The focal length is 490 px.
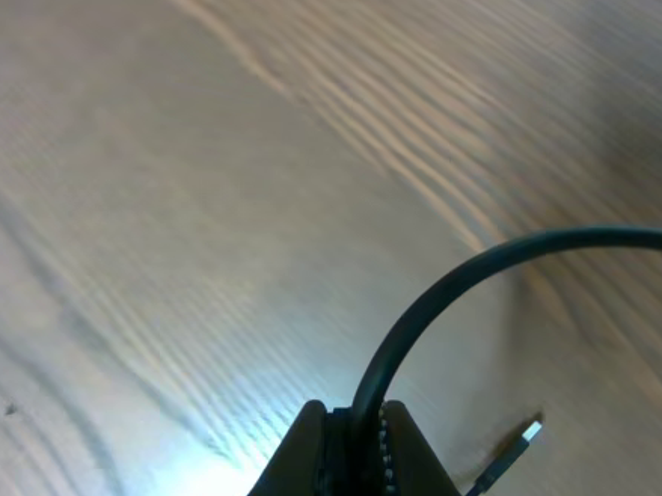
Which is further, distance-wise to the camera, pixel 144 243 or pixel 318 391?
pixel 144 243

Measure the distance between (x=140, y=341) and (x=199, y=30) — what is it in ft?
0.697

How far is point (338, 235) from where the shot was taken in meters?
0.294

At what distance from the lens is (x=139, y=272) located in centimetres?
31.5

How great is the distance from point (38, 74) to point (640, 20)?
1.326ft

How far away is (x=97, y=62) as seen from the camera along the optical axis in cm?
35.6

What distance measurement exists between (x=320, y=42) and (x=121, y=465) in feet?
0.951

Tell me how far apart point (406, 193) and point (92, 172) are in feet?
0.690

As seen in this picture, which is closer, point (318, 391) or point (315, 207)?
point (318, 391)

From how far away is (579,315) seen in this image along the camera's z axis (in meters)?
0.258

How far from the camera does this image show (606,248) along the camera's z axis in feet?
0.861

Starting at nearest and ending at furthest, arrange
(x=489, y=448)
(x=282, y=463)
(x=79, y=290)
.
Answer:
(x=282, y=463)
(x=489, y=448)
(x=79, y=290)

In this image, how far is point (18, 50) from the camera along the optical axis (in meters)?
0.372

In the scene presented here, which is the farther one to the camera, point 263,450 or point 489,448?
point 263,450

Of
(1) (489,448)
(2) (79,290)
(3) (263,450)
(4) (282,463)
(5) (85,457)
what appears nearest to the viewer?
(4) (282,463)

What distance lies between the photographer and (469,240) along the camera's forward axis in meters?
0.278

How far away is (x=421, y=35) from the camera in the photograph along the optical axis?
1.022 feet

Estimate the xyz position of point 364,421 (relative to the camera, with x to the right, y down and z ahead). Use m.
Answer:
(0.006, 0.031, 0.086)

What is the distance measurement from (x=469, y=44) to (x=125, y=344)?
284 mm

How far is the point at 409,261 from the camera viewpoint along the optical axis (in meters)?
0.282

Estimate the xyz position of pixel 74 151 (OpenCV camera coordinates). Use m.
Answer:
(-0.174, -0.066, 0.344)

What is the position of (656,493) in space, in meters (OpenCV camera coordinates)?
(0.164, 0.124, 0.233)

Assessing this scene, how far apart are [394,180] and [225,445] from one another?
0.184 meters
